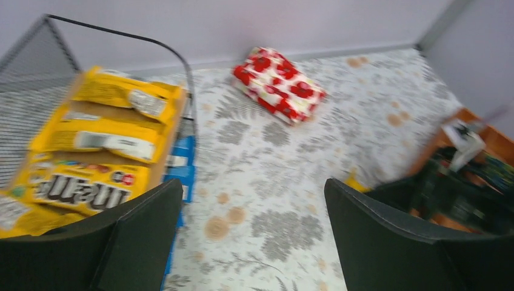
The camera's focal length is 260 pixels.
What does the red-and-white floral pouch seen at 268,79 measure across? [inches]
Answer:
About 7.6 inches across.
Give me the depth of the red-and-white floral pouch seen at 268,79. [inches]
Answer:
Somewhere near 23.4 inches.
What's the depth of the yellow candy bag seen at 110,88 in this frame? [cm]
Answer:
Roughly 31.3 centimeters from the viewpoint.
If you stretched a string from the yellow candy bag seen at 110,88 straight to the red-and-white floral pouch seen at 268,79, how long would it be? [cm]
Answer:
About 35.8 centimeters.
